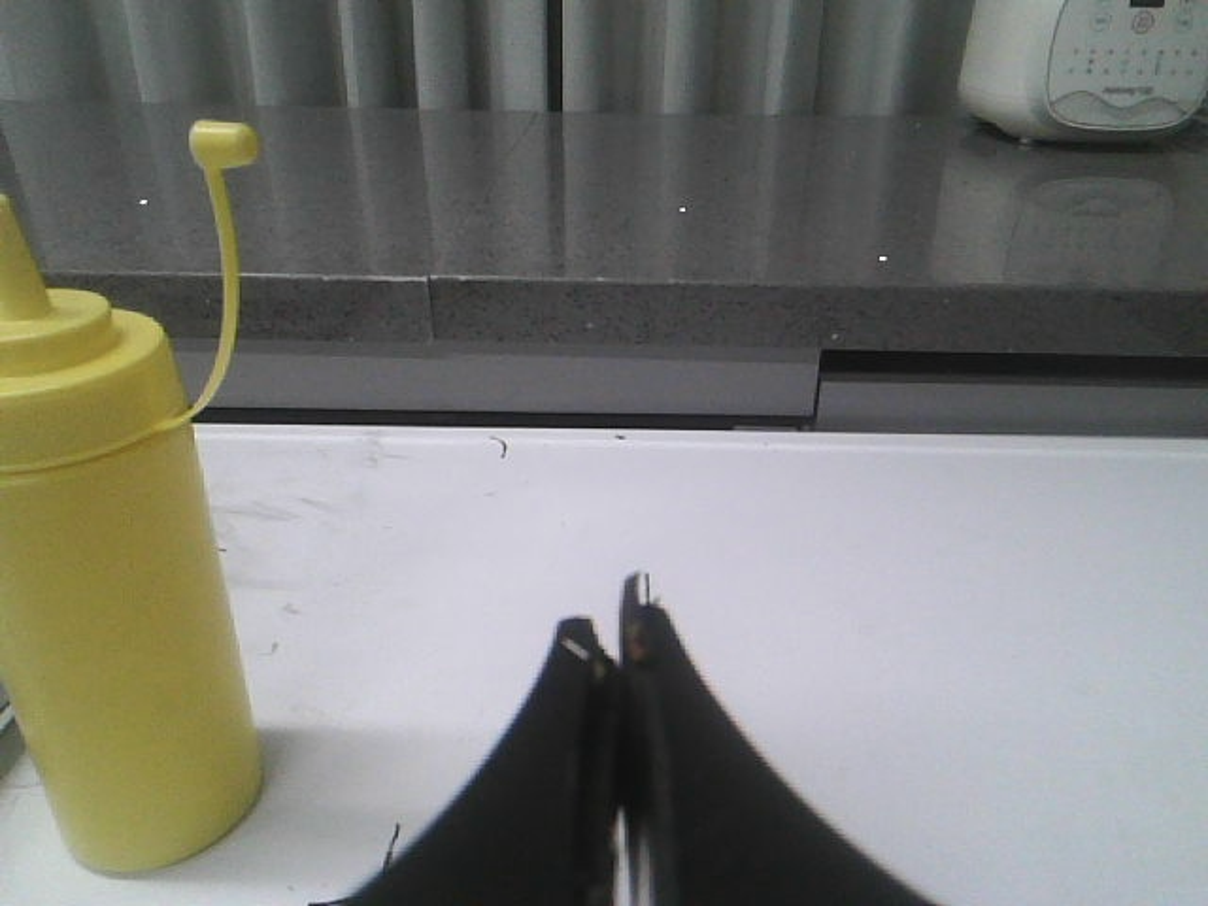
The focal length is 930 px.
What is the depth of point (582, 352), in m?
0.54
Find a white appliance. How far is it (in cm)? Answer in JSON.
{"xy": [1086, 65], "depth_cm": 81.4}
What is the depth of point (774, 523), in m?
0.47
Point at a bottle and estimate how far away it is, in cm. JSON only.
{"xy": [114, 604], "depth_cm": 24.6}
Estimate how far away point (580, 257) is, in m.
0.55
